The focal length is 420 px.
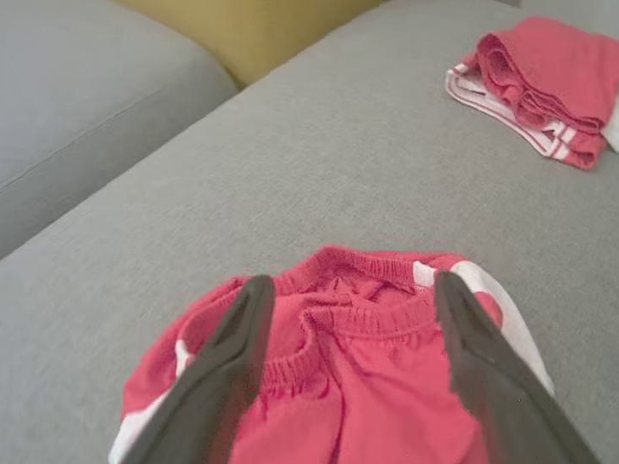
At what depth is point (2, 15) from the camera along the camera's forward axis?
2.176 ft

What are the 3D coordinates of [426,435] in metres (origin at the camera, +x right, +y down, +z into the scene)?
(0.051, 0.090, 0.176)

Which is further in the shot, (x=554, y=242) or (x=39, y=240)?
(x=39, y=240)

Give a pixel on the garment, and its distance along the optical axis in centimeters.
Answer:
[352,403], 19.1 centimeters

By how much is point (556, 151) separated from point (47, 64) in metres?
0.612

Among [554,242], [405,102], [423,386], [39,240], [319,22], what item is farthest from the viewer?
[319,22]

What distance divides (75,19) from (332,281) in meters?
0.633

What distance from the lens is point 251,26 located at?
23.80 inches

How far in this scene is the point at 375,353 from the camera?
0.686 feet

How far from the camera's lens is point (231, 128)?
0.431 meters

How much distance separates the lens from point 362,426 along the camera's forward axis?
181mm

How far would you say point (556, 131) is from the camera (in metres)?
0.361

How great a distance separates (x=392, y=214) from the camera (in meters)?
0.329

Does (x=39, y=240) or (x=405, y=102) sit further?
(x=405, y=102)

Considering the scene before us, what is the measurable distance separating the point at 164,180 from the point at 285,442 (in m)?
0.282

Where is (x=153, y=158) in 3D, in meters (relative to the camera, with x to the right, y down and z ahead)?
(-0.149, -0.070, 0.420)

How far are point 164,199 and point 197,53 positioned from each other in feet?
1.116

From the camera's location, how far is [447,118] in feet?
1.315
